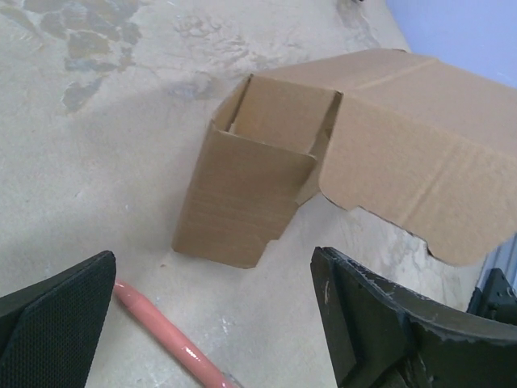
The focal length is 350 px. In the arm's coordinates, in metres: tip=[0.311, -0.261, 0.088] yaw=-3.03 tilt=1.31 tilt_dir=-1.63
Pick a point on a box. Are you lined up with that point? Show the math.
Box: pixel (373, 127)
Where the gripper would land, going straight down: (151, 281)
Offset right in the image ≈ 0.035 m
Offset up in the image ≈ 0.043 m
Image right, in the arm's axes = (cos(yaw), sin(yaw)) = (cos(-3.03), sin(-3.03)) = (-0.994, -0.111)
Image up, in the arm's axes = (-sin(yaw), cos(yaw)) = (0.111, -0.994)
Move = offset right · image right + offset up · image up = 0.035 · (-0.994, -0.111) + 0.043 · (0.111, -0.994) = (-0.030, -0.047) m
Target = tip + move = (0.311, -0.261) + (-0.030, -0.047) = (0.281, -0.308) m
Length of the move = √((-0.030)² + (-0.047)²) = 0.056 m
Lined up (within 0.02 m)? 0.056 ≥ 0.02, so no
